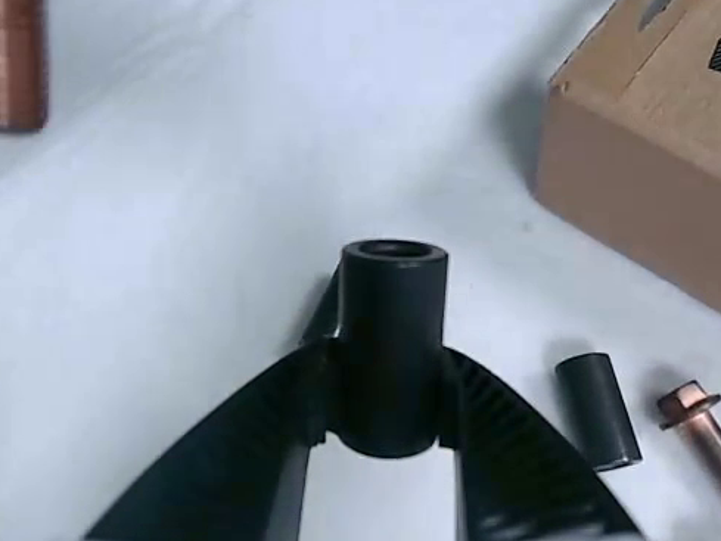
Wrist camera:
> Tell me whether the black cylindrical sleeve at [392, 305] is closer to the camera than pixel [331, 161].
Yes.
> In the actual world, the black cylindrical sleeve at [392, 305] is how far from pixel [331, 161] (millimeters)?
About 155 mm.
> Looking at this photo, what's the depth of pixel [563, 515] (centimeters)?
About 8.6 cm.
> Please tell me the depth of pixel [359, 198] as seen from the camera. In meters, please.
About 0.261 m.
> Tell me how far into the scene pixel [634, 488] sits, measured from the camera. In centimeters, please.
About 20.0 cm.
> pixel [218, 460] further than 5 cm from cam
Yes.
